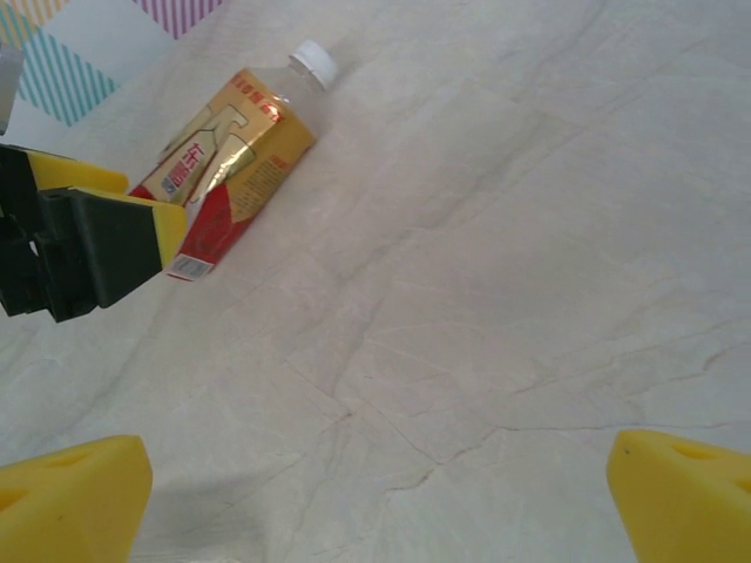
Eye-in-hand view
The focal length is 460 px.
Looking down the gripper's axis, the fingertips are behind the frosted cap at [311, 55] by 264 mm.
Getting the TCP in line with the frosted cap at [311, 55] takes 41 mm to the left and 73 mm up.
